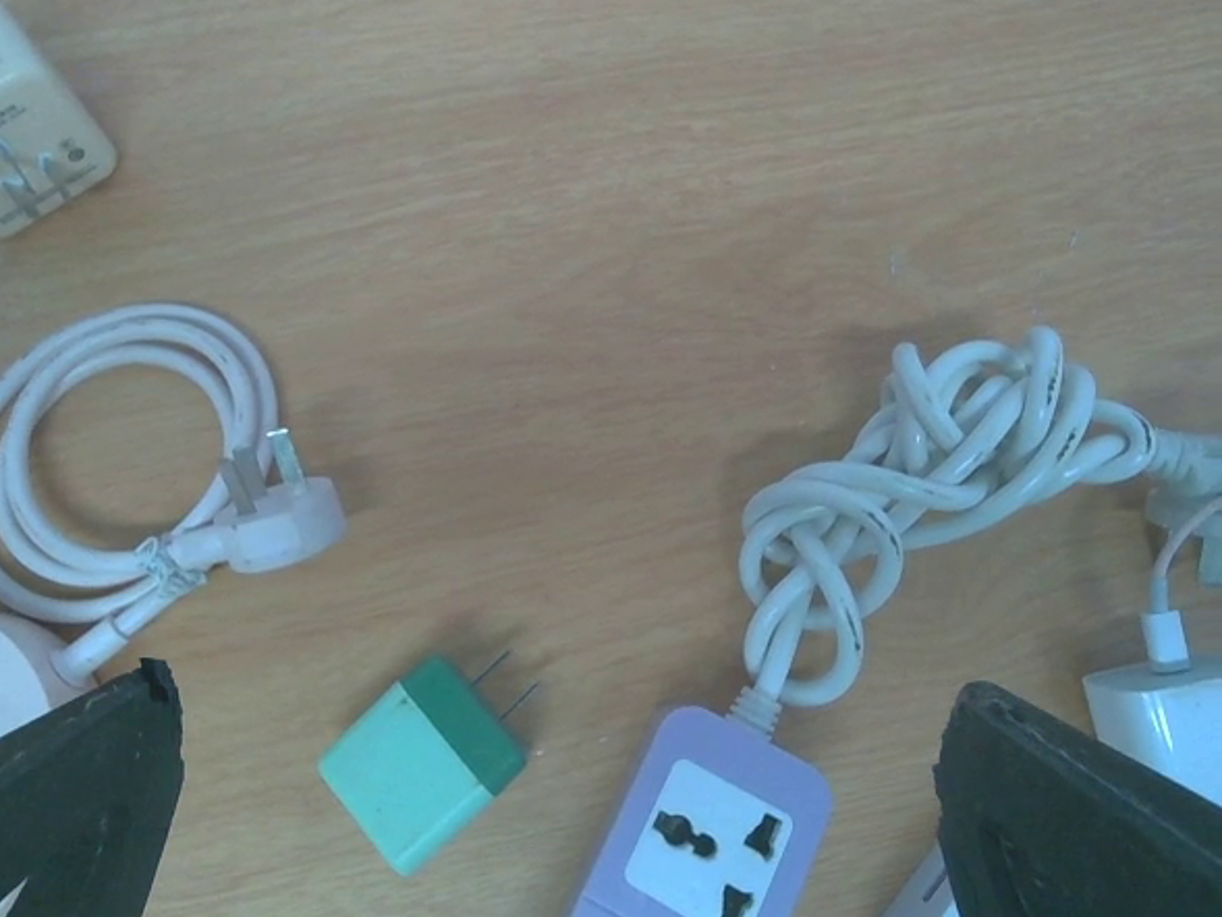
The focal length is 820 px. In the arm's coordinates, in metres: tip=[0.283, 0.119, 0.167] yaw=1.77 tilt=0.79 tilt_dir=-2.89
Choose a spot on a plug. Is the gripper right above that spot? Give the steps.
Plug: at (430, 756)
Spot straight below the gripper: (583, 727)
Gap right in the image ≈ -0.040 m
Gap up in the image ≈ -0.008 m
Image right, in the arm's axes = (cos(yaw), sin(yaw)) = (cos(1.77), sin(1.77)) = (-0.198, 0.980)
Image up, in the arm's axes = (-sin(yaw), cos(yaw)) = (-0.980, -0.198)
Move = gap right × image right + gap up × image up = -0.040 × (-0.198, 0.980) + (-0.008) × (-0.980, -0.198) = (0.016, -0.038) m
Target = tip + move = (0.283, 0.119) + (0.016, -0.038) = (0.299, 0.081) m
Length of the move = √(0.016² + (-0.038)²) = 0.041 m
Lined up (within 0.02 m)? 0.041 ≥ 0.02, so no
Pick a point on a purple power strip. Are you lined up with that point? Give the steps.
Purple power strip: at (708, 853)
Spot straight below the gripper: (583, 727)
Gap right in the image ≈ 0.032 m
Gap up in the image ≈ -0.030 m
Image right, in the arm's axes = (cos(yaw), sin(yaw)) = (cos(1.77), sin(1.77)) = (-0.198, 0.980)
Image up, in the arm's axes = (-sin(yaw), cos(yaw)) = (-0.980, -0.198)
Move = gap right × image right + gap up × image up = 0.032 × (-0.198, 0.980) + (-0.030) × (-0.980, -0.198) = (0.023, 0.037) m
Target = tip + move = (0.283, 0.119) + (0.023, 0.037) = (0.306, 0.156) m
Length of the move = √(0.023² + 0.037²) = 0.044 m
Lined up (within 0.02 m)? 0.044 ≥ 0.02, so no
